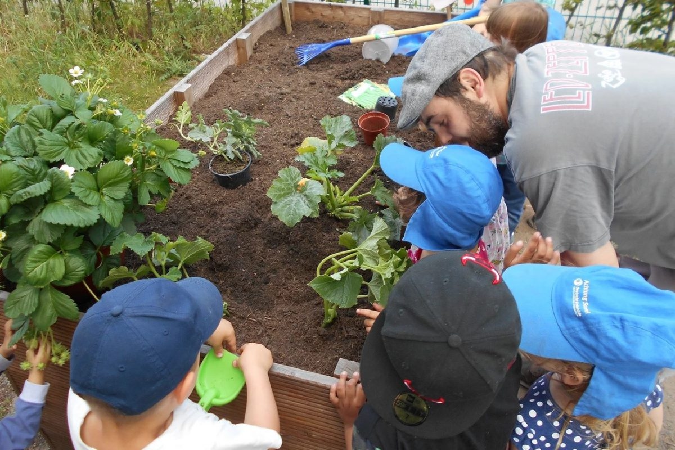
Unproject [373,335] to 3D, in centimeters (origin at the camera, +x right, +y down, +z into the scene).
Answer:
(9, 29, 123)

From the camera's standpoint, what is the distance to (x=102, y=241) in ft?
5.77

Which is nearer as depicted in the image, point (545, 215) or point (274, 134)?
point (545, 215)

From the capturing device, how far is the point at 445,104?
66.2 inches

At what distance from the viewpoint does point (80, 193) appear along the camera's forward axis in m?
1.61

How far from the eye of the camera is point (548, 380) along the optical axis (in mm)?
1405

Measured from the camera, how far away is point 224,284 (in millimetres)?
2135

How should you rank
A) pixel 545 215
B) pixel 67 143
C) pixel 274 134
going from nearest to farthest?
1. pixel 545 215
2. pixel 67 143
3. pixel 274 134

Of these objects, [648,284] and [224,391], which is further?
[224,391]

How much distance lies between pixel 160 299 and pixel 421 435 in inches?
27.2

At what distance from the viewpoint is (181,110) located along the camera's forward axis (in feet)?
8.77

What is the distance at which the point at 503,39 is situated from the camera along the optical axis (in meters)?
2.50

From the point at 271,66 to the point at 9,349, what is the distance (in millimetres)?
2760

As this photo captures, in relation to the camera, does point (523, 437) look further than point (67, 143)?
No

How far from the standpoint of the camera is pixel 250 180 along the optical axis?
8.77 feet

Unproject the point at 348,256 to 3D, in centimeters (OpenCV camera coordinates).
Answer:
(4, 13, 191)

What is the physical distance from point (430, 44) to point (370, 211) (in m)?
0.98

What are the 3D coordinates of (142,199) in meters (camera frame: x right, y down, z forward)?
(-0.76, -0.10, 1.84)

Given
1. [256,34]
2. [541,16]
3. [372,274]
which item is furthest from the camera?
[256,34]

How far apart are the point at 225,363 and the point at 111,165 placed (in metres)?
0.79

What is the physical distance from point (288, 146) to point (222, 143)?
0.39 meters

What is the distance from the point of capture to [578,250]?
1443 millimetres

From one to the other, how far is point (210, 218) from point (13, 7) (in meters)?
4.45
